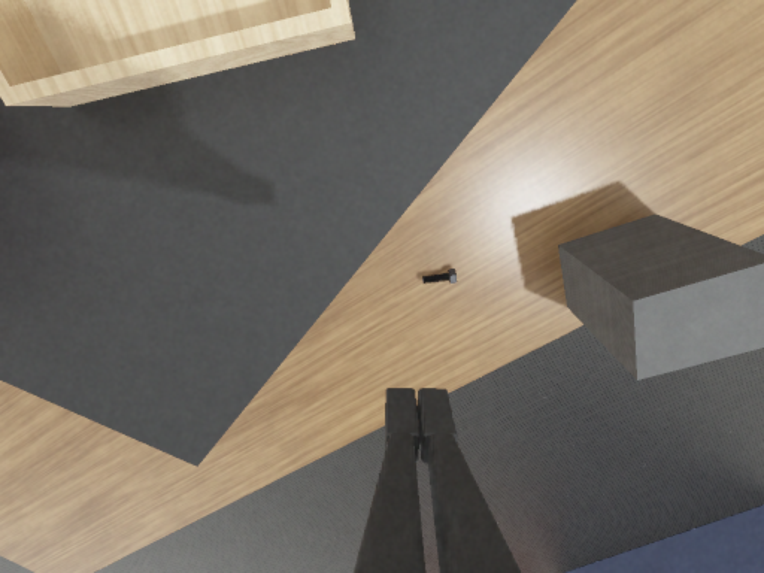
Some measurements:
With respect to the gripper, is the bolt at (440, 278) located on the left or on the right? Right!
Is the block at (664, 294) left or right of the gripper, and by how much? 4.6 inches right.
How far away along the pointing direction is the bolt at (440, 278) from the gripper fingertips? Roughly 5.1 inches.
